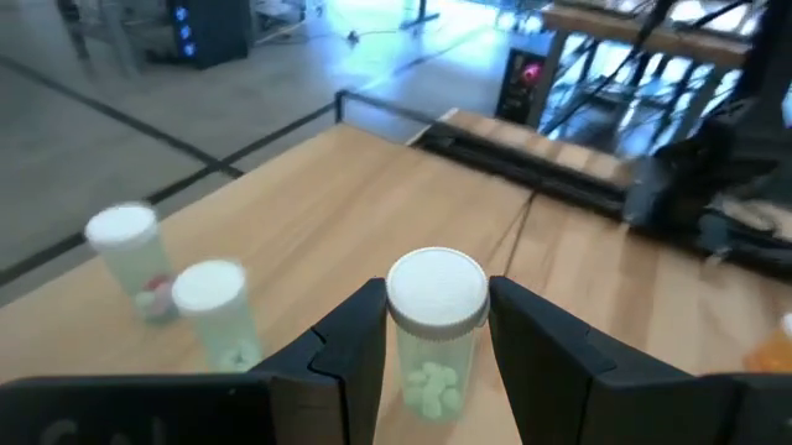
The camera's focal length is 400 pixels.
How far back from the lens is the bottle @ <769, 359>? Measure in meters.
About 0.367 meters.
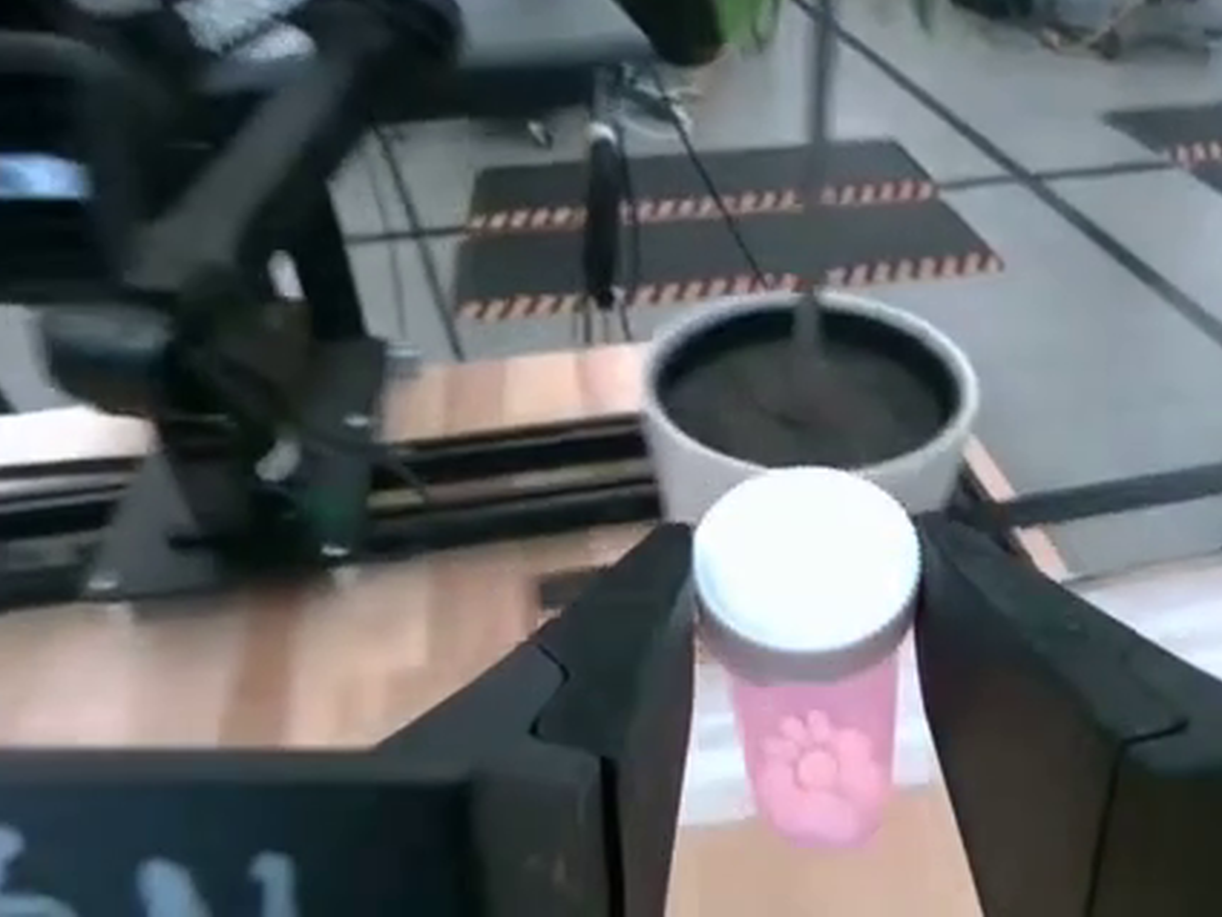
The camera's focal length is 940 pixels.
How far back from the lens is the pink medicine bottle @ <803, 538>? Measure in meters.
About 0.114 meters.
